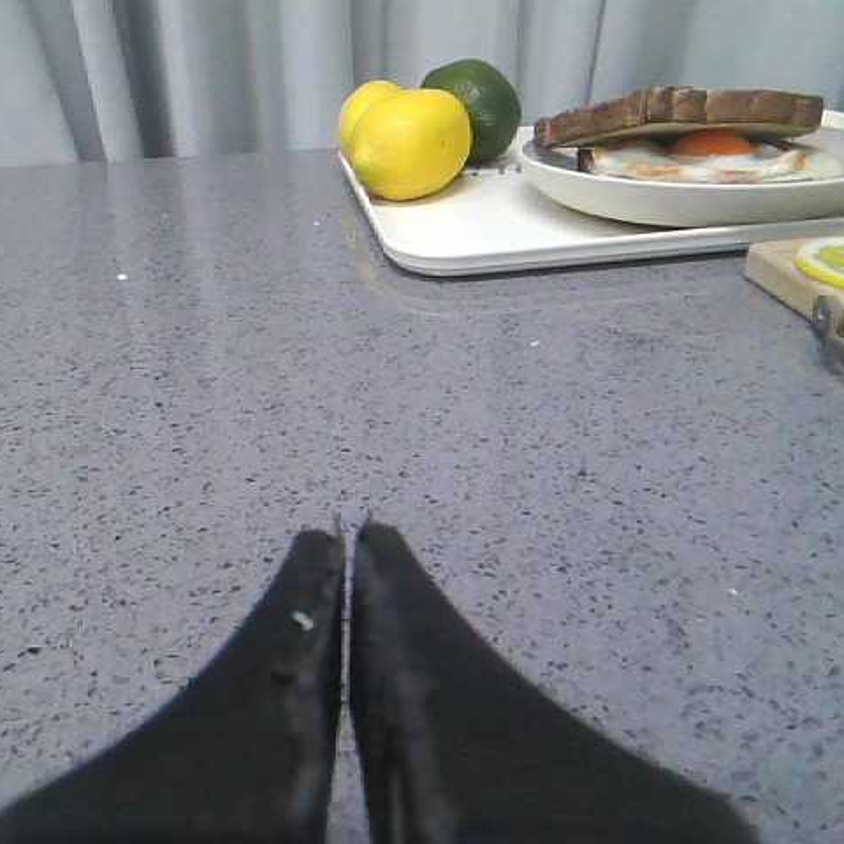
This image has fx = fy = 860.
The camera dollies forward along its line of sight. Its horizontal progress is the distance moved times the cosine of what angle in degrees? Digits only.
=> 30
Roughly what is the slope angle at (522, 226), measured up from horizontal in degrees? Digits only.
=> 2
